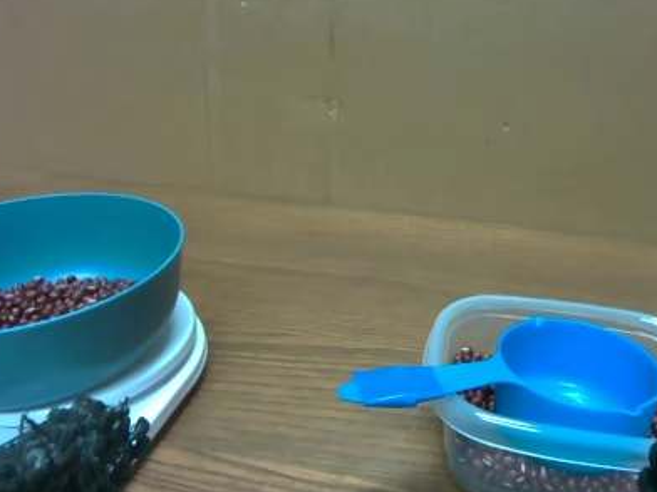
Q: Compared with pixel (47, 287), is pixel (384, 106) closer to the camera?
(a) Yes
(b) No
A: (b)
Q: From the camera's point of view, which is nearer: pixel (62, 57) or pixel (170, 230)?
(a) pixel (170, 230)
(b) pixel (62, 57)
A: (a)
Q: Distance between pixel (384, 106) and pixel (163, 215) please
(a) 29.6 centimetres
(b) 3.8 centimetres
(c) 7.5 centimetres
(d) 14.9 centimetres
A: (a)
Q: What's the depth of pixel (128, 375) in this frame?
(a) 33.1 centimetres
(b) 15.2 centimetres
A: (a)
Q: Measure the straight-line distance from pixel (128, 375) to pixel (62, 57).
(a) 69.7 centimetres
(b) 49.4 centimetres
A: (b)
